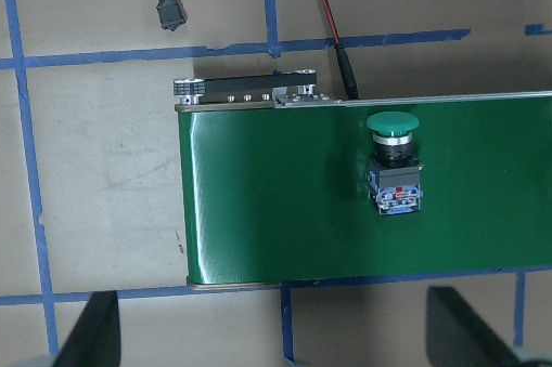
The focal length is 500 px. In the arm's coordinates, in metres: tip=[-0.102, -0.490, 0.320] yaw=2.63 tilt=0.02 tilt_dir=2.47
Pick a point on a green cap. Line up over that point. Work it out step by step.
Green cap: pixel (392, 123)
Spot straight below the gripper: (241, 154)
Offset right in the picture ≈ 0.116 m
Offset up in the picture ≈ 0.025 m
Picture right, in the arm's axes = (cos(yaw), sin(yaw)) = (cos(2.63), sin(2.63)) = (-0.872, 0.490)
Picture up, in the arm's axes = (-sin(yaw), cos(yaw)) = (-0.490, -0.872)
Move = offset right × picture right + offset up × picture up = 0.116 × (-0.872, 0.490) + 0.025 × (-0.490, -0.872) = (-0.113, 0.035) m
Goal = tip + move = (-0.102, -0.490) + (-0.113, 0.035) = (-0.215, -0.455) m
Distance to move = √((-0.113)² + 0.035²) = 0.118 m
Lined up before moving (within 0.02 m)? 0.118 ≥ 0.02, so no
